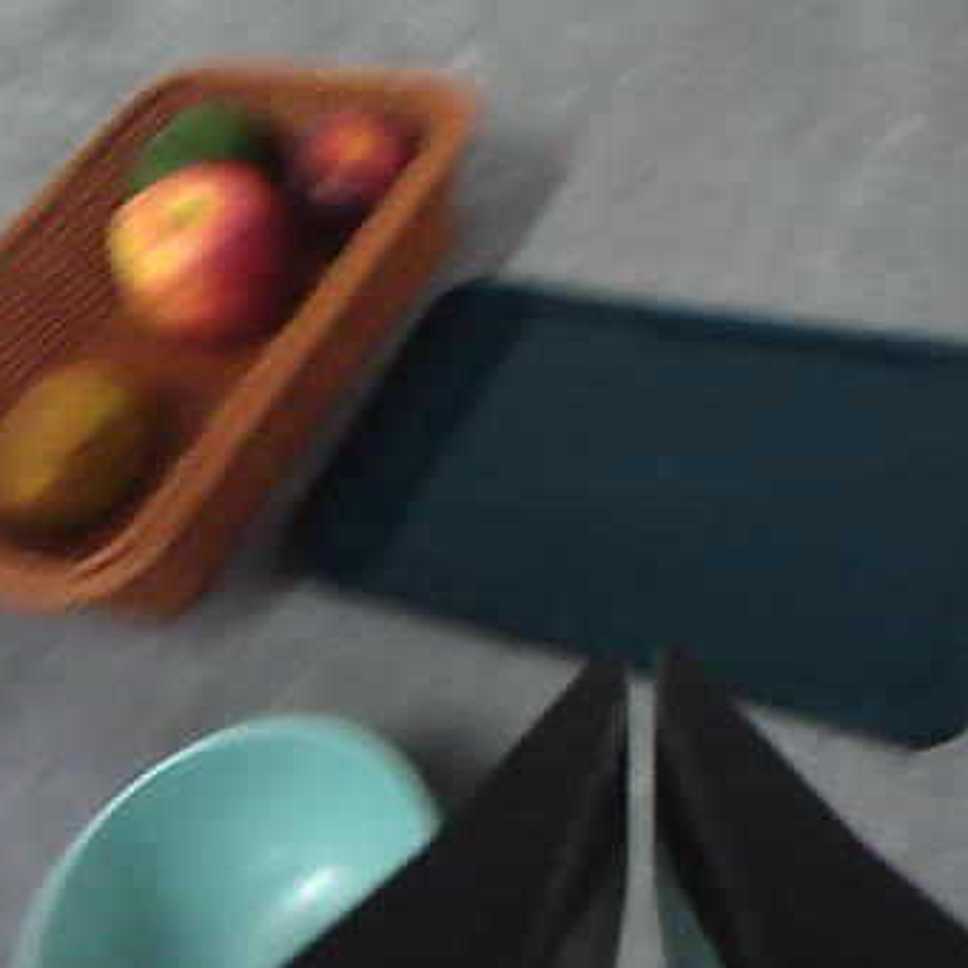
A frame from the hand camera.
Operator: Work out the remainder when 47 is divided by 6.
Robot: The remainder is 5.
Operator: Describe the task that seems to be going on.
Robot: A gripper seems to be set up for moving fruit between containers on a table.
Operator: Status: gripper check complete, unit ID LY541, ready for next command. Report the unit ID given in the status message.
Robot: LY541
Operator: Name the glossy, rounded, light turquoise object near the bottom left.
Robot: It is a bowl.
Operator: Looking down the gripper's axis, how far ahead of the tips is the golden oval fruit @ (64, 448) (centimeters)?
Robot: 34.3
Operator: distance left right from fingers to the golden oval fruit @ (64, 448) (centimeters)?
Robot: 21.6 to the left
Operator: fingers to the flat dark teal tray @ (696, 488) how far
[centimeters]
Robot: 34.7
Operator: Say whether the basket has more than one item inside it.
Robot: Yes, it does.
